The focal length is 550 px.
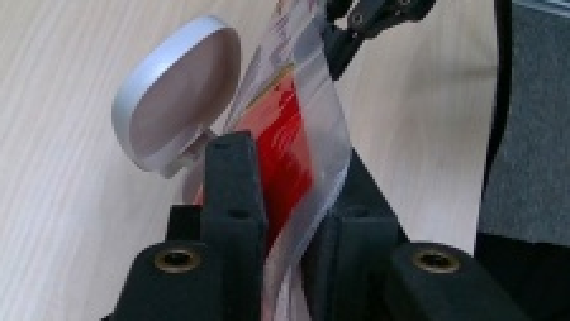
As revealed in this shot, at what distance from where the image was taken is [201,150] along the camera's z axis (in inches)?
11.66

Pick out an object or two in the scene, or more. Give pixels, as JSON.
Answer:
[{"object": "pouch", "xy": [285, 115]}]

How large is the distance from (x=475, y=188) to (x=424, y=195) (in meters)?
0.039

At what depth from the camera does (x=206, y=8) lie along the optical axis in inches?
18.14

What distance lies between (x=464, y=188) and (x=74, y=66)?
31.4 centimetres

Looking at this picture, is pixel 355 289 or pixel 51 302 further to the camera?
pixel 51 302

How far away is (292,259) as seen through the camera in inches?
3.64

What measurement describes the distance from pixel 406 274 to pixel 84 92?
1.279ft

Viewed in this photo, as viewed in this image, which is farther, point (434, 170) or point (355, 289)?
point (434, 170)

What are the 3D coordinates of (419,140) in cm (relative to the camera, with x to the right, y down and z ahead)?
(10.1, -1.5, 43.2)

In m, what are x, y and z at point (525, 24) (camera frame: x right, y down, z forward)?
(0.525, -0.300, 1.265)

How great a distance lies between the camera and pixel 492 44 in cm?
47.4

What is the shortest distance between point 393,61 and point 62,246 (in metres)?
0.293

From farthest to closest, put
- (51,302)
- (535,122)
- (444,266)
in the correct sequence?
1. (535,122)
2. (51,302)
3. (444,266)

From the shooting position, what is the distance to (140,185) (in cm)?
39.3

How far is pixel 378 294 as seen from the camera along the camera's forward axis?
87mm

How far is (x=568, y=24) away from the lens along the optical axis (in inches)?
50.26

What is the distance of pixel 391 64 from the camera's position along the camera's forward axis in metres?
0.457
